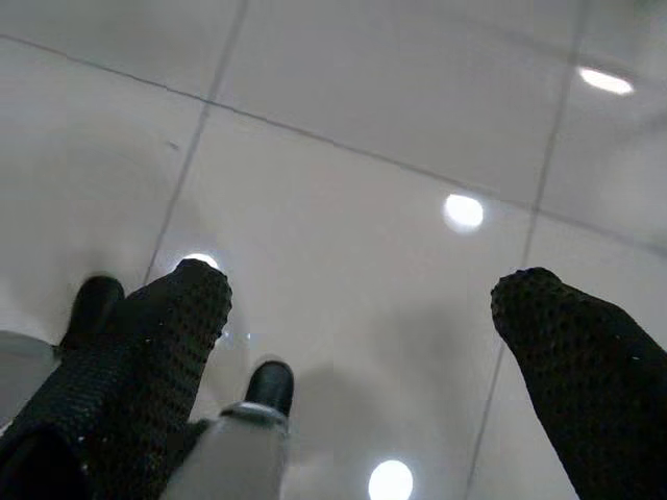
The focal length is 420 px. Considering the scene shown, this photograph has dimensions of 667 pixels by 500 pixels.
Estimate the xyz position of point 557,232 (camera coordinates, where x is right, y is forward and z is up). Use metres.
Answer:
(0.372, 0.696, 0.020)

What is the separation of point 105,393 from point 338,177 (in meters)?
0.610

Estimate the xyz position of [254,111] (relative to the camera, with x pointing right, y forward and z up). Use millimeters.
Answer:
(-121, 652, 206)

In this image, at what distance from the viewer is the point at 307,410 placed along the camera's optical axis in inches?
24.51

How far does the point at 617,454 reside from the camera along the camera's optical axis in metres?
0.065

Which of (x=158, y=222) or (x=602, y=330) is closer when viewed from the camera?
(x=602, y=330)

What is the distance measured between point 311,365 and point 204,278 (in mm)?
558

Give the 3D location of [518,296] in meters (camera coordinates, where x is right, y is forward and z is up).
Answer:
(0.041, 0.093, -0.011)

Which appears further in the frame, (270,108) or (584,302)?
(270,108)

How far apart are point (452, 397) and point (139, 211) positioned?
55.1 centimetres

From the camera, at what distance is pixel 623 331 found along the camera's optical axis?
2.86 inches

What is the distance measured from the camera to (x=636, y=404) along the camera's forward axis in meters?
0.063

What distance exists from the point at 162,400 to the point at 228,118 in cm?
63.1

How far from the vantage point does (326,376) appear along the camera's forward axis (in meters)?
0.625

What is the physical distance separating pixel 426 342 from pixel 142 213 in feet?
1.544

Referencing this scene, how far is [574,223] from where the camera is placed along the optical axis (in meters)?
0.702

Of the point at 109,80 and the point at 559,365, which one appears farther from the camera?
the point at 109,80

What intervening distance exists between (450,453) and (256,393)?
0.310 metres

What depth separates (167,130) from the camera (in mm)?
637

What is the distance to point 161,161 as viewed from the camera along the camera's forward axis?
24.88 inches

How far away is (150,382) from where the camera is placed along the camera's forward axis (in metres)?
0.068
